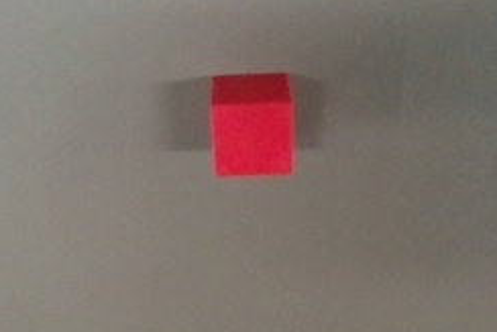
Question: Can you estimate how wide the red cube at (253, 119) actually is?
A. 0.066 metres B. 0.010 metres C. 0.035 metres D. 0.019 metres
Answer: C

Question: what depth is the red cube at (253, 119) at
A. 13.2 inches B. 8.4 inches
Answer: A

